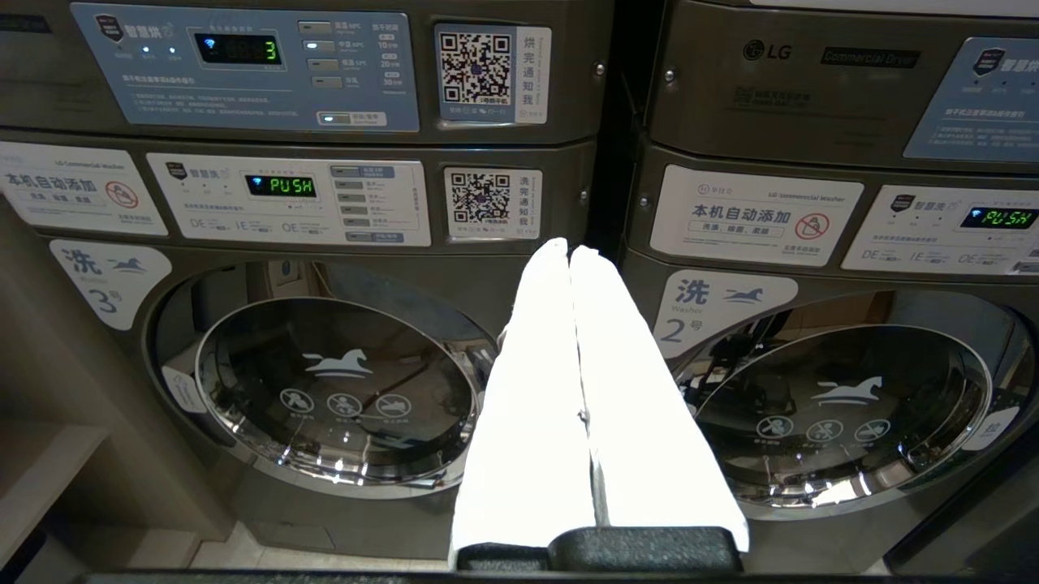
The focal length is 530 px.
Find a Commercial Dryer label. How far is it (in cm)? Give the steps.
Location: (752, 217)
Endpoints: (656, 208), (844, 227)
Size in the image = sqrt((844 - 656)^2 + (227 - 208)^2) = 189 px
Real size ≈ 19.6 cm
Depth = focal length * real size / size in the image = 530 * 19.6 / 189 = 55.0 cm
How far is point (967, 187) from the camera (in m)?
0.51
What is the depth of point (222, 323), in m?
0.73
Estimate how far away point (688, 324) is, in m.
0.66
